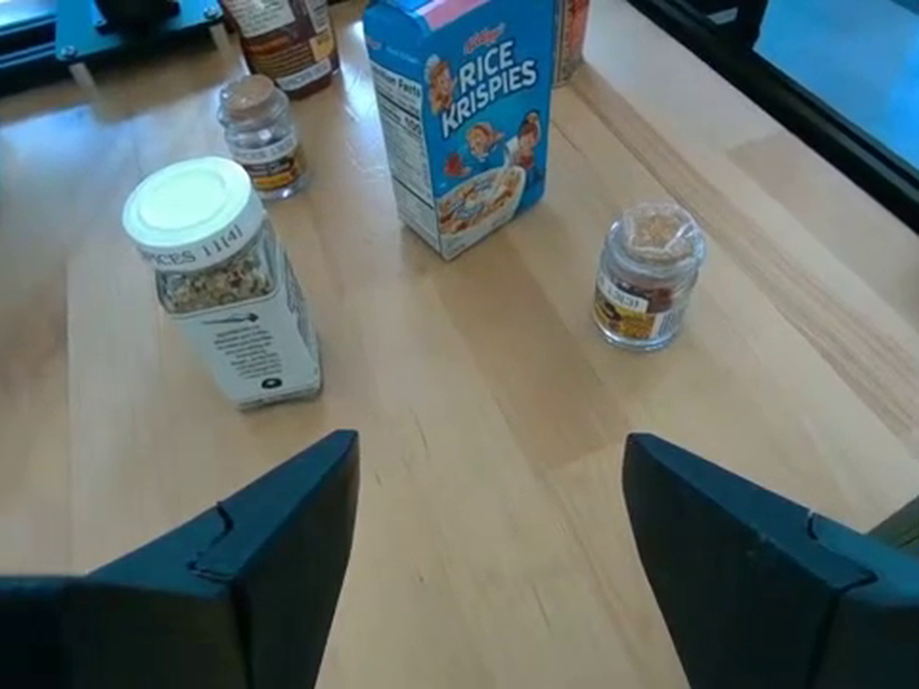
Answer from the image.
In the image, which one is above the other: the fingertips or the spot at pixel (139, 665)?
the fingertips
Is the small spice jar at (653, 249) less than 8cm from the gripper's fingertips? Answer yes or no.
no
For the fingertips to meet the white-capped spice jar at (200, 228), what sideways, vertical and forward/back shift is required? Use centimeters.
left by 8.6cm, then up by 2.4cm, then forward by 10.4cm
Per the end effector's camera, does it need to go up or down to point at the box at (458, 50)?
up
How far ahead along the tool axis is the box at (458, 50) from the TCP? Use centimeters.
17.4cm
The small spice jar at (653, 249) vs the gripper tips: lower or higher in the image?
higher
